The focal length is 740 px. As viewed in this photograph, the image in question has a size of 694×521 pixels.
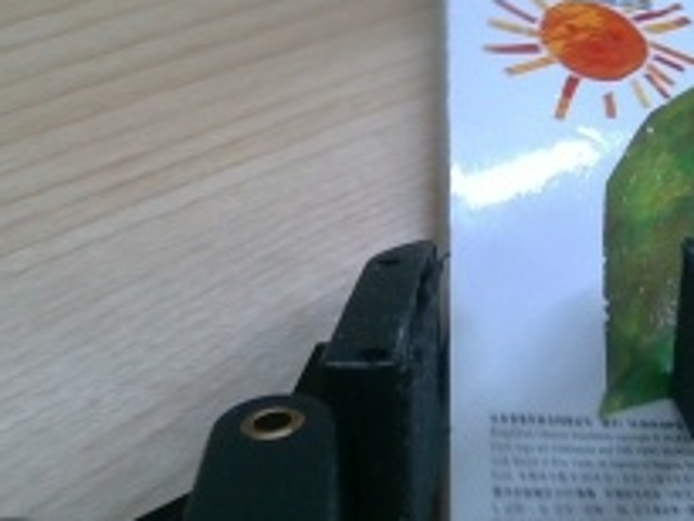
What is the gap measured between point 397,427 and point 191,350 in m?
0.050

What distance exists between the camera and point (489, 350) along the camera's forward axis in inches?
3.73

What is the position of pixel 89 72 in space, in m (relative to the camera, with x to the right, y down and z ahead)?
(-0.043, -0.032, 0.137)

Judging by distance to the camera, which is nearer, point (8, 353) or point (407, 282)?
point (407, 282)

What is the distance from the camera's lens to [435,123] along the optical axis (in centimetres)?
13.8

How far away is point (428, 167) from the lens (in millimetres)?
132

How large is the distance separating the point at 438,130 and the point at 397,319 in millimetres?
67

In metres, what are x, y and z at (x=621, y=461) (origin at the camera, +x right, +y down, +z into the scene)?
(0.034, 0.025, 0.087)

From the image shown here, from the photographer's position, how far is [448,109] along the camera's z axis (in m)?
0.127

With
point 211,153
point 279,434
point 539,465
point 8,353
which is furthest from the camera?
point 211,153

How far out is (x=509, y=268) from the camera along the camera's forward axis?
10.1 centimetres

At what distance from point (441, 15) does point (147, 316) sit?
8.8cm

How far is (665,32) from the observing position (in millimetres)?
146

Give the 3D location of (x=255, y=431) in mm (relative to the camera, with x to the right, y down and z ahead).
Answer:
(-8, 15, 68)

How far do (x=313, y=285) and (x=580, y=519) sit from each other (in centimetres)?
5.5

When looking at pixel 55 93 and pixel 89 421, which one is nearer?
pixel 89 421

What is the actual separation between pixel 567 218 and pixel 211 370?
0.185 feet

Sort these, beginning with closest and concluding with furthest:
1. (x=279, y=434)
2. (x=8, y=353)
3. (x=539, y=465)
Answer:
(x=279, y=434) → (x=539, y=465) → (x=8, y=353)

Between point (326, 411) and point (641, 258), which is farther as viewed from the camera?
point (641, 258)

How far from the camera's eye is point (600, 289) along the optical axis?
0.324ft

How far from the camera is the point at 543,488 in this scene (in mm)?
86

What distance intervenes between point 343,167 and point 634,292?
0.186 feet

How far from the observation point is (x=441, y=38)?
151mm
